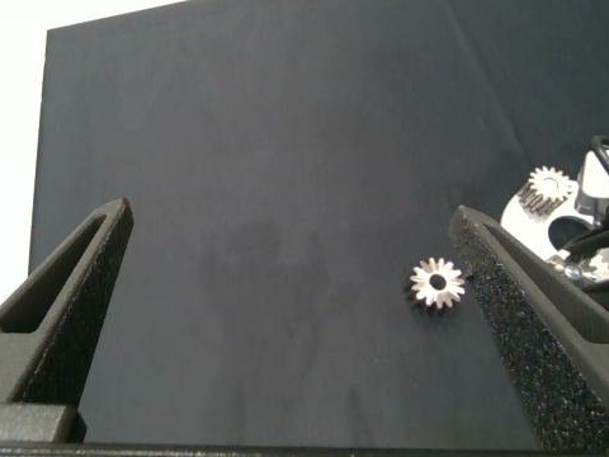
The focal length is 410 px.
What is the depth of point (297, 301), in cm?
43.1
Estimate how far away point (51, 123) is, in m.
0.56
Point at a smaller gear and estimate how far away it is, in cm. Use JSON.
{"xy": [437, 279], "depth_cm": 40.7}
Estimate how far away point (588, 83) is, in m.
0.52
